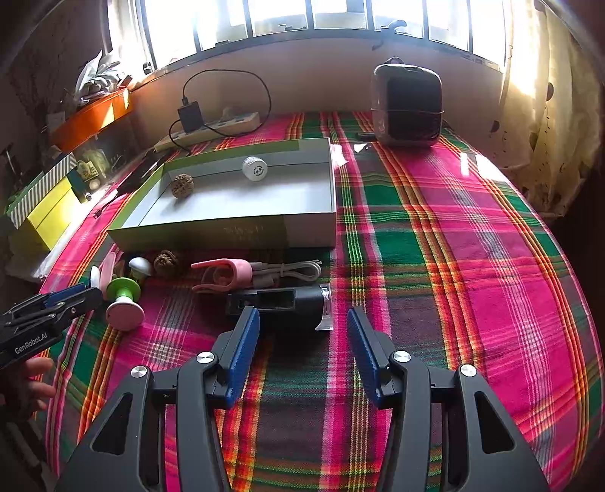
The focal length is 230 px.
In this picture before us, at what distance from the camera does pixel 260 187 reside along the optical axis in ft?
0.84

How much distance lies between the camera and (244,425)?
0.338 feet

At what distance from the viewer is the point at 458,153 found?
0.30m

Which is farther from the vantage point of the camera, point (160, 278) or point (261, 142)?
point (261, 142)

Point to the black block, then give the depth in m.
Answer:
[281,302], 0.133 m

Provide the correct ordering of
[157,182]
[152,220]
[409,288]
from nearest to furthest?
[409,288] < [152,220] < [157,182]

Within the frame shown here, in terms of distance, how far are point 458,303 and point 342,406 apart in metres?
0.11

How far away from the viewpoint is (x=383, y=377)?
0.07 meters

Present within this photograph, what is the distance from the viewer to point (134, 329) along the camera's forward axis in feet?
0.49

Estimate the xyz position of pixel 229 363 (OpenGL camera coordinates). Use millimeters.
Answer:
(-26, -39, -75)

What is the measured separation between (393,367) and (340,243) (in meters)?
0.13

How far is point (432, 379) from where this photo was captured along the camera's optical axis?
0.07 m

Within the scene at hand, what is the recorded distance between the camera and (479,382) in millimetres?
53

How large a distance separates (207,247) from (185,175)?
0.408ft

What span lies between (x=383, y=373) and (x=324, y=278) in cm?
10.1

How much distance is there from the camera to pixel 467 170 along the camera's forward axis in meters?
0.26

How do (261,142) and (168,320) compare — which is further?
(261,142)

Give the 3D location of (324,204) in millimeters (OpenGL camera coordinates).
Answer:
(23, 47, -221)
